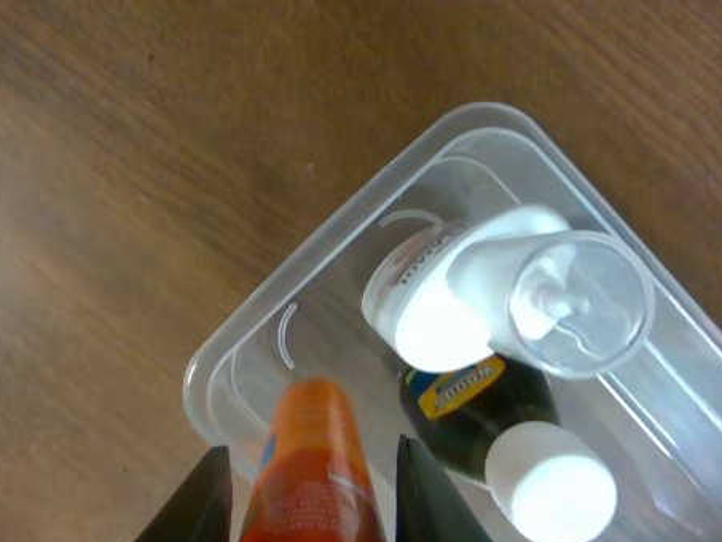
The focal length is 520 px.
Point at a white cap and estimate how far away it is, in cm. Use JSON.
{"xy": [547, 475], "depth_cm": 13.7}
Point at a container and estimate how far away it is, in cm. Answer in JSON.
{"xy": [694, 432], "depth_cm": 25.8}
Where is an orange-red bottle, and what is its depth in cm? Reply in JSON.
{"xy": [311, 528], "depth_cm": 7.3}
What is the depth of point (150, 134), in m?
0.244
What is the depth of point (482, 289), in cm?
12.8
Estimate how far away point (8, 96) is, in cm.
24.2
